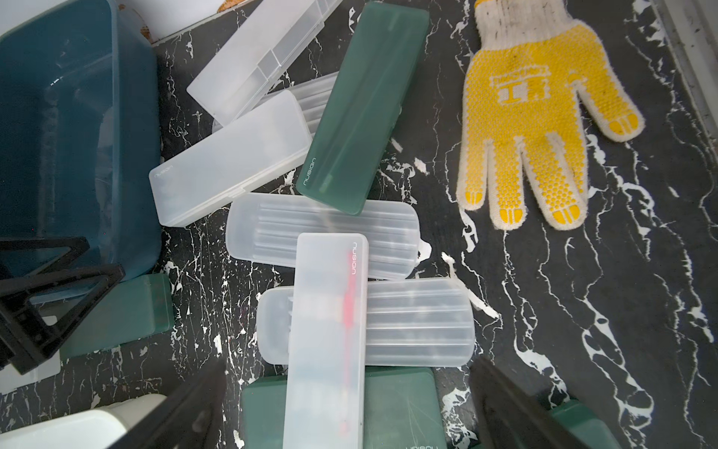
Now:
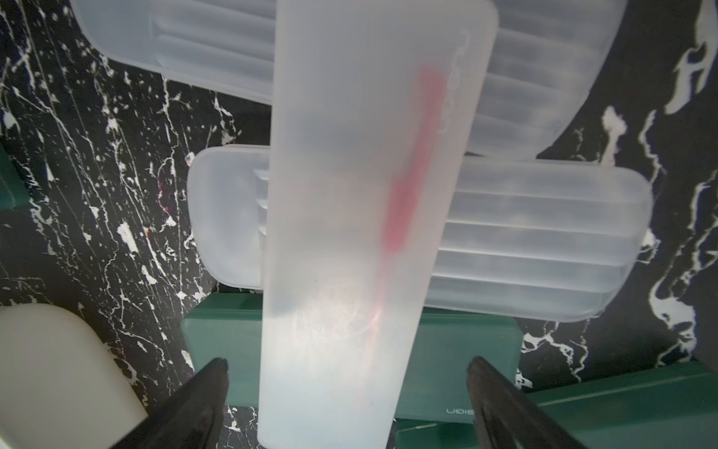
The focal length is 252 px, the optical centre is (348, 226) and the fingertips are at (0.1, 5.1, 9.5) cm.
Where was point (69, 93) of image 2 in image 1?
[210, 272]
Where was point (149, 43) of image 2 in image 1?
[251, 250]
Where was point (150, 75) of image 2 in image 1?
[246, 261]
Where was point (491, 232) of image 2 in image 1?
[411, 316]
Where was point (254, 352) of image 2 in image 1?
[282, 411]
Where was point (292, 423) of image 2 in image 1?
out of view
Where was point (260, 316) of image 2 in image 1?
[285, 383]
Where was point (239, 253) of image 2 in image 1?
[277, 345]
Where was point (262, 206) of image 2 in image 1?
[290, 314]
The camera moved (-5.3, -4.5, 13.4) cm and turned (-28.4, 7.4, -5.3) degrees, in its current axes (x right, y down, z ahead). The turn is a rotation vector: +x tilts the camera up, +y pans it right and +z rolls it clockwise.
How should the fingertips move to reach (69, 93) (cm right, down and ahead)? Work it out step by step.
Same point in image 1: (210, 272)
Lens distortion: small
Corrected for the turn = (210, 272) rotated by (28.4, -7.4, 5.3) degrees = (157, 125)
Shift in x = 157 - 69 = 88 px
Pixels from centre = 157 - 348 = -191 px
Depth = (focal length * move right - pixels from centre * move ahead) / shift = (252 * (-5.3) - (-191) * 13.4) / 88 = (-1335.6 - (-2559.4)) / 88 = 1223.8 / 88 = 13.9 cm
Right of the camera: about -15.4 cm
Down from the camera: about -6.9 cm
Offset = (right, down, depth) - fingertips = (-15.4, -6.9, 13.9) - (0.1, 5.1, 9.5) = (-15.5, -12.0, 4.4) cm
Between the fingers? no
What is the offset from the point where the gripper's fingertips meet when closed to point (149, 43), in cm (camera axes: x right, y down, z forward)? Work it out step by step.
Same point in image 1: (251, 250)
Lens distortion: small, but non-square pixels can throw off triangulation
Depth: about 11.4 cm
Right of the camera: about -9.0 cm
Down from the camera: about -7.8 cm
Offset = (right, down, depth) - fingertips = (-9.0, -7.8, 11.4) - (0.1, 5.1, 9.5) = (-9.1, -12.9, 1.9) cm
Between the fingers? no
